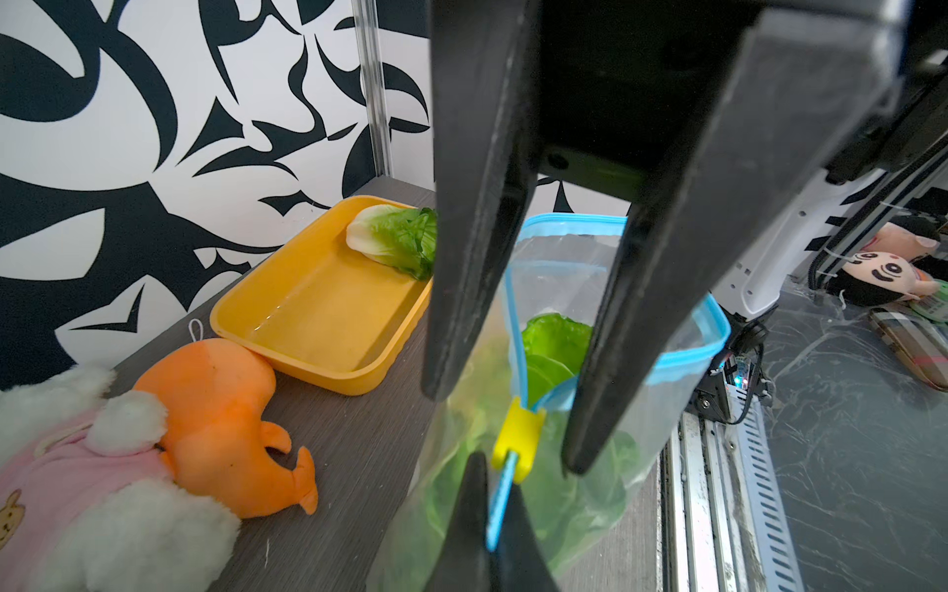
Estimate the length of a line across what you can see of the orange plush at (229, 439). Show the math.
True size: about 18.6 cm
Opposite edges: (187, 344), (263, 515)
Size in the image = sqrt((263 - 187)^2 + (515 - 344)^2) = 187 px
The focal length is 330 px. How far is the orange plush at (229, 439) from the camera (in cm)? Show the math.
Depth = focal length * true size / size in the image = 330 * 18.6 / 187 = 32.8 cm
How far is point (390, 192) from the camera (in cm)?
80.7
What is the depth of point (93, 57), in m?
0.364
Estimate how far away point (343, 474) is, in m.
0.375
